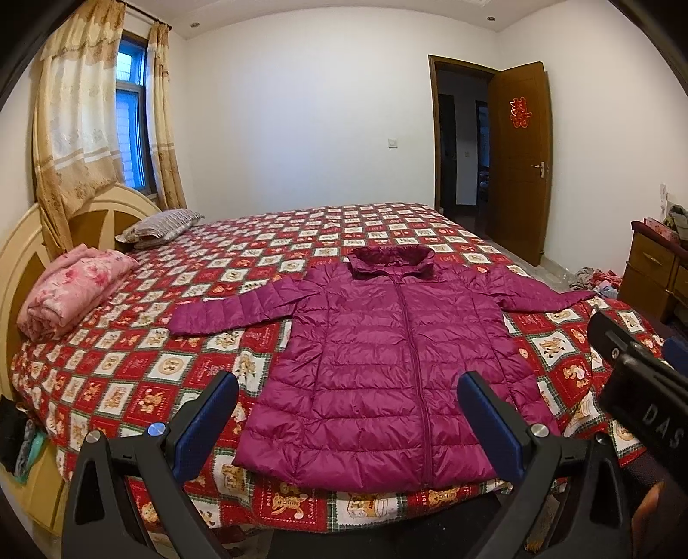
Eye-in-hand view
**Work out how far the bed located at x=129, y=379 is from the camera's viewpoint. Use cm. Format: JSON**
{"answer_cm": 32.2}

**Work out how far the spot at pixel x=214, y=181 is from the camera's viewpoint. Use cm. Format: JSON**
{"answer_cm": 201.0}

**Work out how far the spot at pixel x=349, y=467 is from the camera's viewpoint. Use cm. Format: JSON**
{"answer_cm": 22.8}

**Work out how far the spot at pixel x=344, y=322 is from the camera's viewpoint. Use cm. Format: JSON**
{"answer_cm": 42.4}

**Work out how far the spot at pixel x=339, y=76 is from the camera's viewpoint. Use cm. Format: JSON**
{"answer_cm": 173.0}

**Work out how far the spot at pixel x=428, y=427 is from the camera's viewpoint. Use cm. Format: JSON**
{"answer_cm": 25.0}

